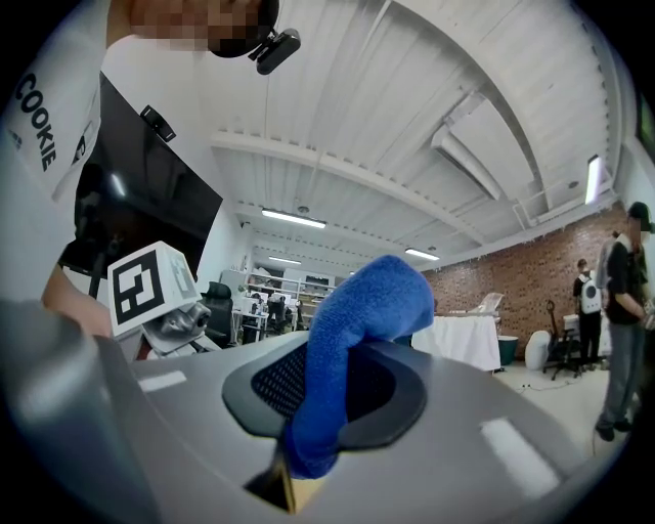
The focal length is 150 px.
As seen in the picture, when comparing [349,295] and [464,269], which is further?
[464,269]

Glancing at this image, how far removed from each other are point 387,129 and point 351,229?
2.30 meters

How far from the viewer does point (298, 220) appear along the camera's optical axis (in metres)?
2.61

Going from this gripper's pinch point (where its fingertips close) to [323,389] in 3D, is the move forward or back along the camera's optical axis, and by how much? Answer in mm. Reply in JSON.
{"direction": "back", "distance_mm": 30}

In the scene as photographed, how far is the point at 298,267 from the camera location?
4.46 metres

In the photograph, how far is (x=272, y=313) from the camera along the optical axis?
387.9 centimetres

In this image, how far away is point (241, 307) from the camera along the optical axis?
2301mm

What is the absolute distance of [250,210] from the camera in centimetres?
304.3

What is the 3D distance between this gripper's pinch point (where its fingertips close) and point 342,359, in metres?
0.03

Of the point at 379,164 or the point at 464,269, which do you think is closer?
the point at 379,164

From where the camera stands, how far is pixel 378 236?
3636 millimetres

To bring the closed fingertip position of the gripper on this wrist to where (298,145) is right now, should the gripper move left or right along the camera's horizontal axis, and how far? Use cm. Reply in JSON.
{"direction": "left", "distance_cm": 38.2}

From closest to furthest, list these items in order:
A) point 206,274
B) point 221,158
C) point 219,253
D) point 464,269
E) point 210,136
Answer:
1. point 210,136
2. point 221,158
3. point 206,274
4. point 219,253
5. point 464,269

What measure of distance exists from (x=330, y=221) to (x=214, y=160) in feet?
7.84

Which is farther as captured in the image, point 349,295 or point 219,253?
point 219,253

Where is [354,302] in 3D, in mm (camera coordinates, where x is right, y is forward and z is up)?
(14, 86, -26)

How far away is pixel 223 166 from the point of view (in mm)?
1953

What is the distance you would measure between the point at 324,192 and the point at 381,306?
2634mm

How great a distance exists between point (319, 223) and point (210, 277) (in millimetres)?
2201

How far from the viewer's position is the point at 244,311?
7.538 feet

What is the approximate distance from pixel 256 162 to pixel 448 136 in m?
2.40

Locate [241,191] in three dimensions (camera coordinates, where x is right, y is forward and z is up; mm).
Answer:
(-1707, 2617, 1273)

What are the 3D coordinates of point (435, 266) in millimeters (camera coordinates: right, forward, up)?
(3145, 4059, -264)

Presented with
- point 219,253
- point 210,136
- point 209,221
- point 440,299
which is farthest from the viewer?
point 440,299

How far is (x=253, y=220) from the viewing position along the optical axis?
3.60 meters

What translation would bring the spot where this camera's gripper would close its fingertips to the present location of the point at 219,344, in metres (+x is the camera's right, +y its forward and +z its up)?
(-1.140, 1.181, -0.853)

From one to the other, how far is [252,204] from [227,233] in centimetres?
81.8
